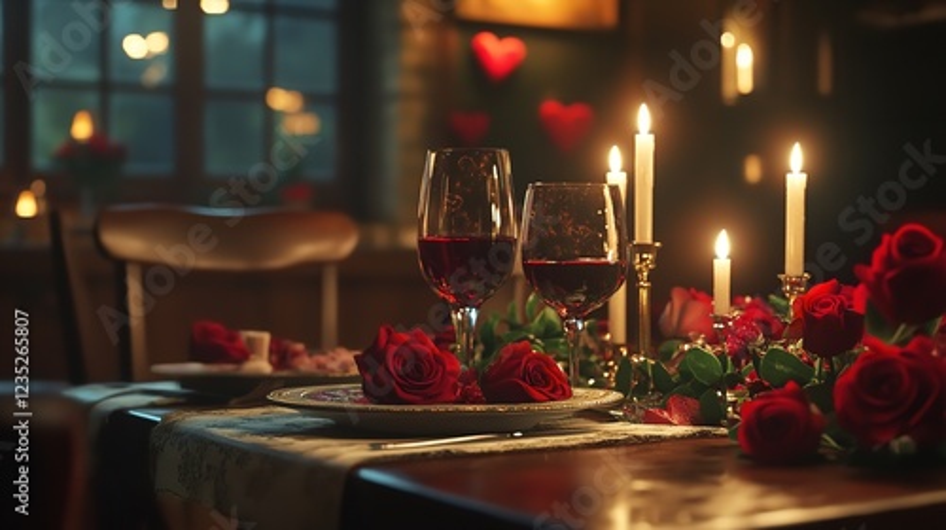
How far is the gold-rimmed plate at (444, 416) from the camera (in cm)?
102.9
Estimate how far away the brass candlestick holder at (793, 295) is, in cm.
120.3
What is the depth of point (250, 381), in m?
1.365
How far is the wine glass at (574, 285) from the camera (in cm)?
112.6
